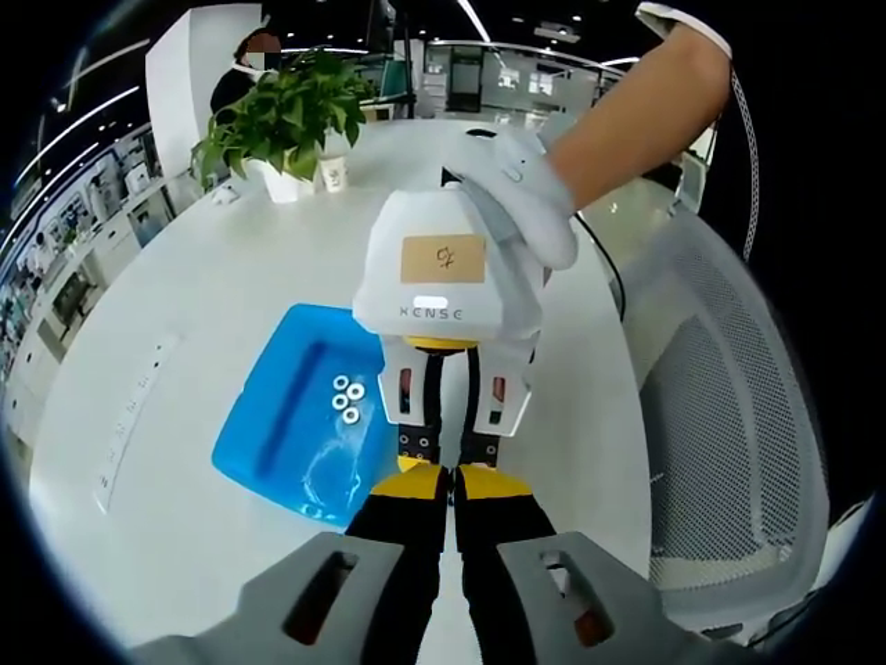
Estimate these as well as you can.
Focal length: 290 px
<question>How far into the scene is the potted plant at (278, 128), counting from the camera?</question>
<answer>37.1 centimetres</answer>
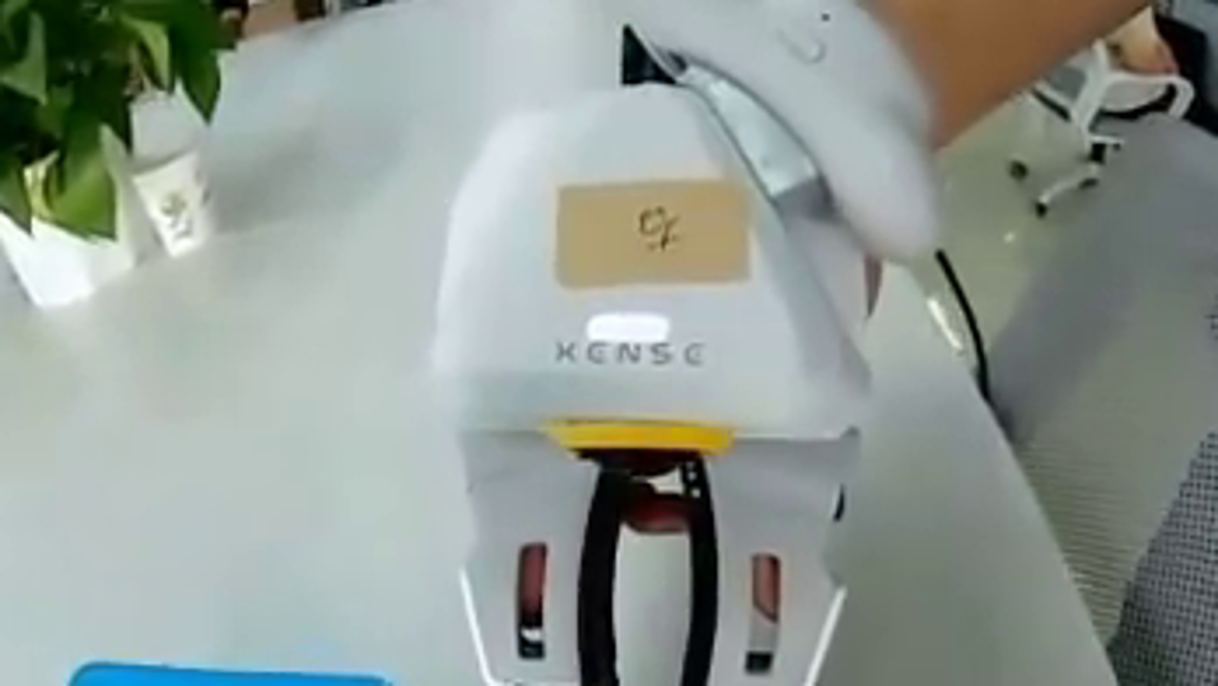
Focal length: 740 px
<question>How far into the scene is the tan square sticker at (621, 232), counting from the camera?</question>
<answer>9.2 centimetres</answer>
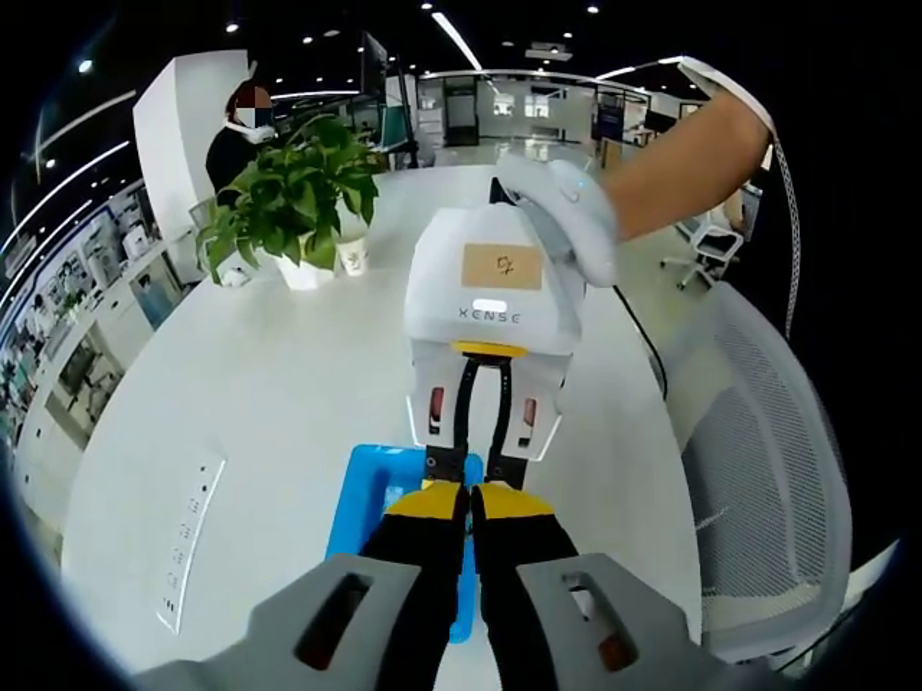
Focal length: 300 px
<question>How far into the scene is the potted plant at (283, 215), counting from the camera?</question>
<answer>41.9 centimetres</answer>
